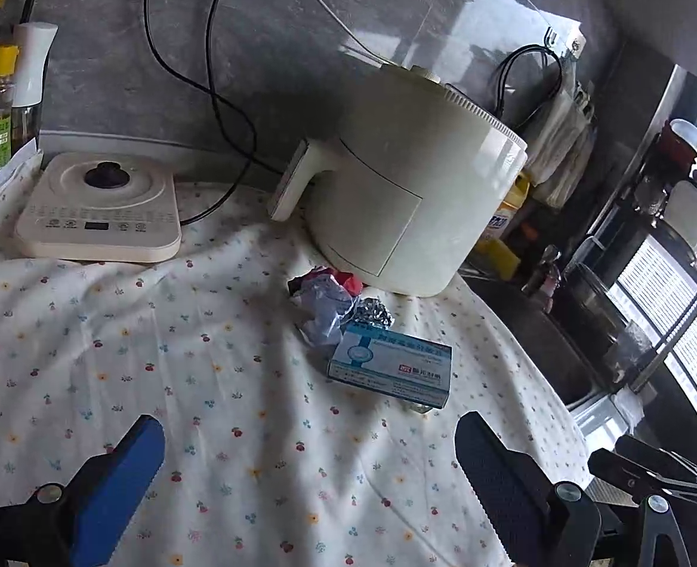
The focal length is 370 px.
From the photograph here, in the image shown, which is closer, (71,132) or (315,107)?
(71,132)

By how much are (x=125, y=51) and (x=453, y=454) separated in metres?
0.583

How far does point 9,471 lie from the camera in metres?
0.119

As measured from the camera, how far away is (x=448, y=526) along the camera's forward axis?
0.233 meters

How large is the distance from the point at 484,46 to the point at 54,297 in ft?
2.407

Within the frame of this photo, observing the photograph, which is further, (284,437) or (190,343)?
(190,343)

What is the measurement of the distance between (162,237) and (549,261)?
744 mm

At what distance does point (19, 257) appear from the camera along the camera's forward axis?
8.68 inches

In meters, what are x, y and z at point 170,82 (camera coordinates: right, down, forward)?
(-0.224, -0.272, 0.391)

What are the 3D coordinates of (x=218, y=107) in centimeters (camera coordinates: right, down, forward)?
(-17.1, -24.7, 44.3)

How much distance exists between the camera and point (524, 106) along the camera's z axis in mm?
659

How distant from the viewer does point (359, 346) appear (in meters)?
0.317

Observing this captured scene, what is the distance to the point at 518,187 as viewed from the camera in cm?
73.6

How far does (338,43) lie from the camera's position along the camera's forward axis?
0.455 metres

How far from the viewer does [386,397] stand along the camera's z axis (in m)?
0.312

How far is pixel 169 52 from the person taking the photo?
0.361 metres

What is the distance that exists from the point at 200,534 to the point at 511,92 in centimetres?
82.0

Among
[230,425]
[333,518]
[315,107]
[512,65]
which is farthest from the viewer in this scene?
[512,65]

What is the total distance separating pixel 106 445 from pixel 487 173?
0.434 metres

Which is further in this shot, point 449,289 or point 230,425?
point 449,289

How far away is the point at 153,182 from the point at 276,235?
0.167 m

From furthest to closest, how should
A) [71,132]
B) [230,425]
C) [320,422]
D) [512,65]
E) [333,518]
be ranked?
1. [512,65]
2. [71,132]
3. [320,422]
4. [230,425]
5. [333,518]

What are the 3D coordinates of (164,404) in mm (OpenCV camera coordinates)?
(-122, 80, 214)
